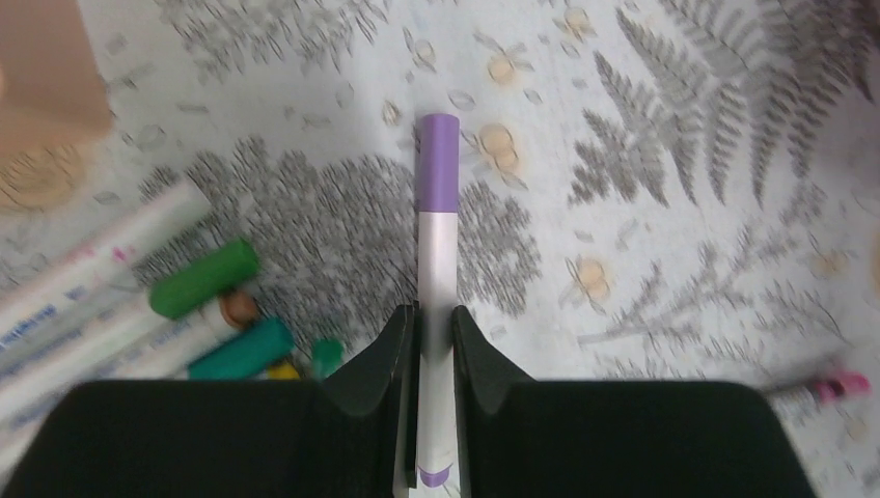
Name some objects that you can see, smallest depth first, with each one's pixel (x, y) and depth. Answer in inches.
- beige box: [52, 90]; 4.6 in
- white marker: [86, 270]; 4.9 in
- white marker: [165, 353]; 5.1 in
- teal marker: [245, 356]; 5.3 in
- pink pen: [840, 386]; 7.2 in

